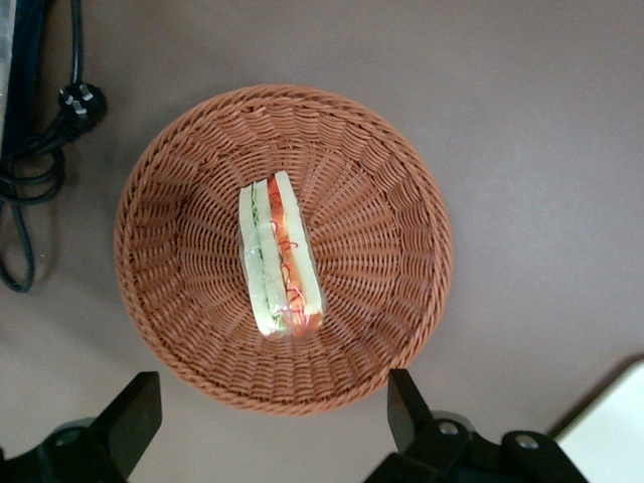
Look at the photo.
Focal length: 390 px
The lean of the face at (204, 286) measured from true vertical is 72°.
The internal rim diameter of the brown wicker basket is 27.2 cm.
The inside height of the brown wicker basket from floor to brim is 4.8 cm.
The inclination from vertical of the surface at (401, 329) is 31°.
